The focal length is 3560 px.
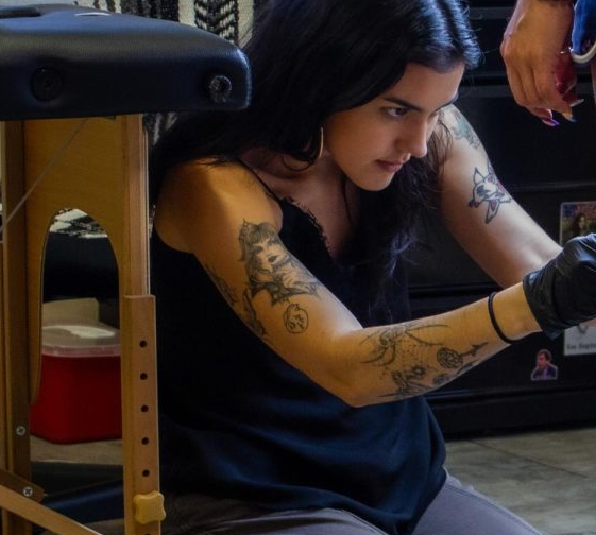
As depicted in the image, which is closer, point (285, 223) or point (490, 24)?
point (285, 223)

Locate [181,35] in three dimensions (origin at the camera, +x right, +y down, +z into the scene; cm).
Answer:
(-10, -20, 310)

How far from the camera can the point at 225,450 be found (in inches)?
142

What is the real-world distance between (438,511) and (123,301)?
2.28 feet

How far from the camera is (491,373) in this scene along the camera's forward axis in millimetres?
5892

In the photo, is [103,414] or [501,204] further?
[103,414]

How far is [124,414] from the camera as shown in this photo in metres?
3.31

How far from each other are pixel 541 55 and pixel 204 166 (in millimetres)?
794

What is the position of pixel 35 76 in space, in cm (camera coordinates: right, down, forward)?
(-22, -16, 295)

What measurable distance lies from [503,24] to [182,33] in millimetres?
2675

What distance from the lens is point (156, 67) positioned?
3.05m

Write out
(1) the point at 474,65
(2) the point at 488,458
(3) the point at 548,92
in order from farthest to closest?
1. (2) the point at 488,458
2. (1) the point at 474,65
3. (3) the point at 548,92

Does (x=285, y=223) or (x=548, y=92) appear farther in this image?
(x=285, y=223)

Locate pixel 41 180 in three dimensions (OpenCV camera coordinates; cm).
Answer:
(-26, -9, 370)

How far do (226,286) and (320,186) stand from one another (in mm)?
288

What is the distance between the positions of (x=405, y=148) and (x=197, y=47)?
430mm

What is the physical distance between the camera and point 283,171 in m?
3.56

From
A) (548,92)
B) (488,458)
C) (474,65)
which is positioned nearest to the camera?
(548,92)

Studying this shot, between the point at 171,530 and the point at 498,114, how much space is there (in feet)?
7.40

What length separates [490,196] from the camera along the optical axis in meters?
3.78

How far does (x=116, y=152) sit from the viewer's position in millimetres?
3280

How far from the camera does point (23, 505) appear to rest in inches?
135

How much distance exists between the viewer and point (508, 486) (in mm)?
5312
